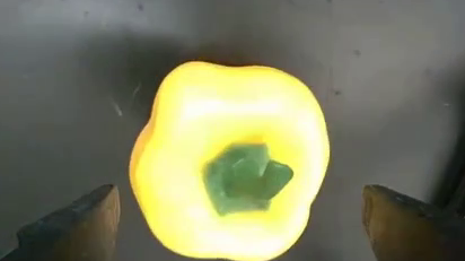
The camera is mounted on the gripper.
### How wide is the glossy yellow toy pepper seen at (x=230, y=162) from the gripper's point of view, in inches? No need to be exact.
Roughly 3 inches.

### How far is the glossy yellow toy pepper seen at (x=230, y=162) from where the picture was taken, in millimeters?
Somewhere near 128 millimeters.

